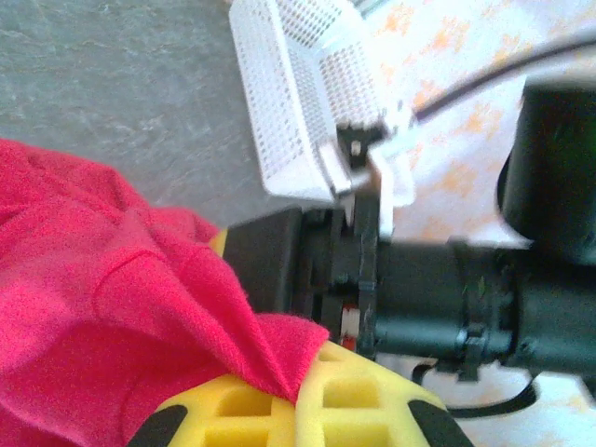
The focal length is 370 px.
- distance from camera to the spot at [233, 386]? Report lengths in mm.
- 71 mm
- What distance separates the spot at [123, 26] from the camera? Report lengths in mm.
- 373 mm
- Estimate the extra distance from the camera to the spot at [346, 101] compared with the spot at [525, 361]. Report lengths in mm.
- 470 mm
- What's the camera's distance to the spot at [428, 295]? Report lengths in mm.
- 150 mm
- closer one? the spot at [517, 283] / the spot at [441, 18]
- The spot at [517, 283]
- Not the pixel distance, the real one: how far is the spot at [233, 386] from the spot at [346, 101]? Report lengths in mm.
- 601 mm
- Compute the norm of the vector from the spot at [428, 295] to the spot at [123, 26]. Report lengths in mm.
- 397 mm
